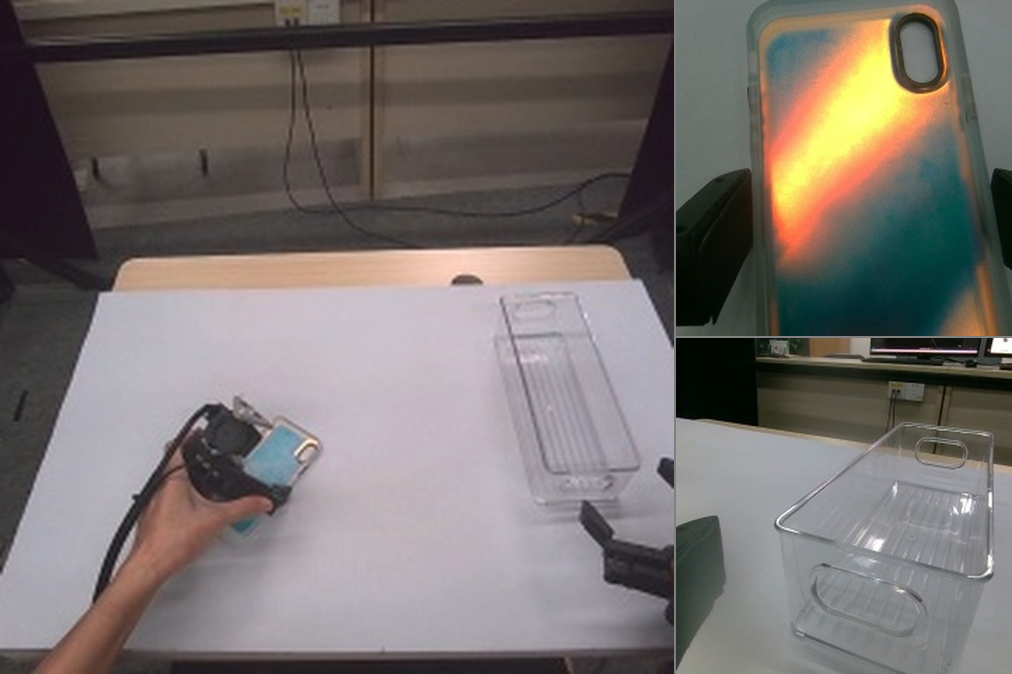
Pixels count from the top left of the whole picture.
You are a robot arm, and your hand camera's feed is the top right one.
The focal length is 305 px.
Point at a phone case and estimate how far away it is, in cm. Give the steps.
Position in the image: (874, 182)
Edges: (753, 172), (984, 164)
Span in the image = √((984 − 753)² + (172 − 164)²) = 231 px
True span ≈ 6.9 cm
Distance = focal length × true span / span in the image = 305 × 6.9 / 231 = 9.1 cm
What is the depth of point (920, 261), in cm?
8.6
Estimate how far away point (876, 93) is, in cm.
9.6
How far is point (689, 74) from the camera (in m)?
0.11
